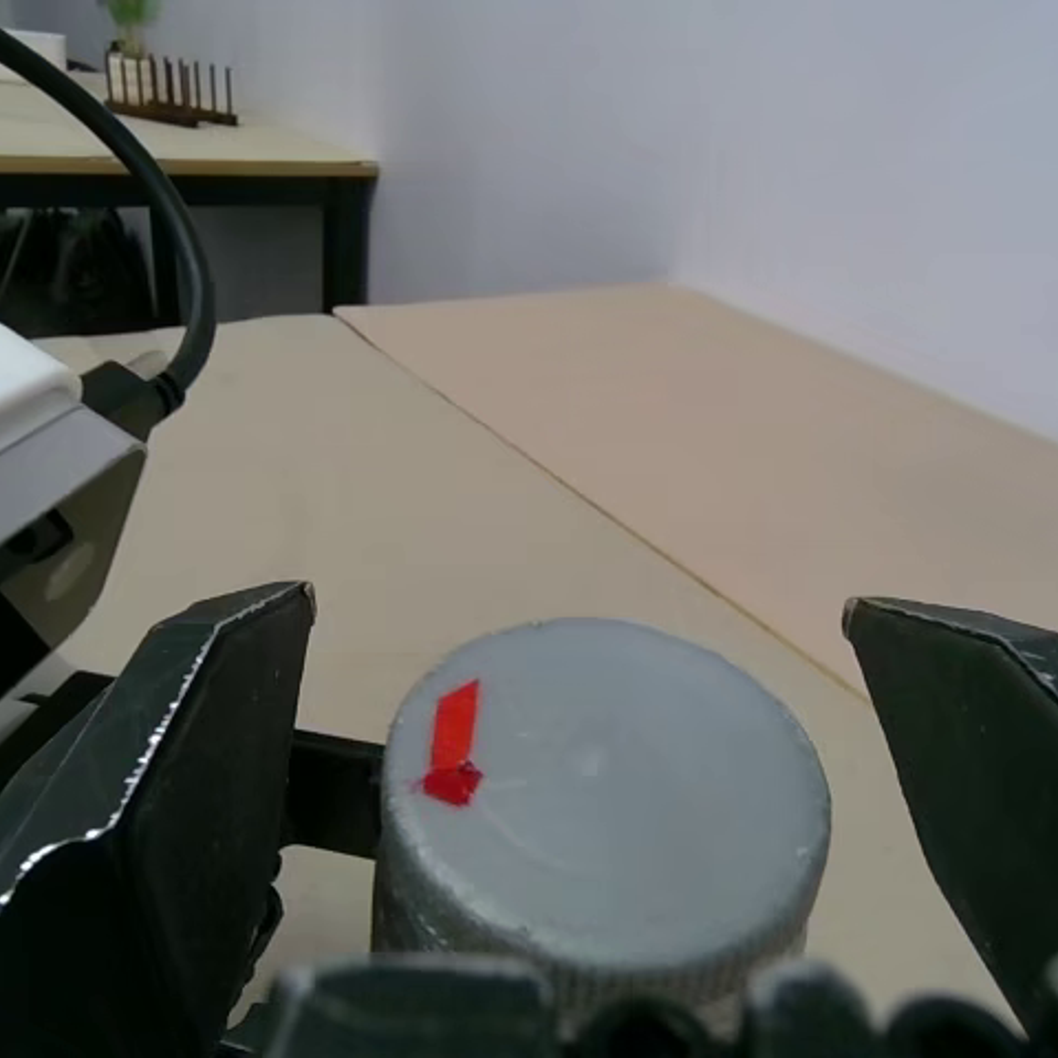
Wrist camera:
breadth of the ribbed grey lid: 4.6 cm.
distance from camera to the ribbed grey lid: 8.5 cm.
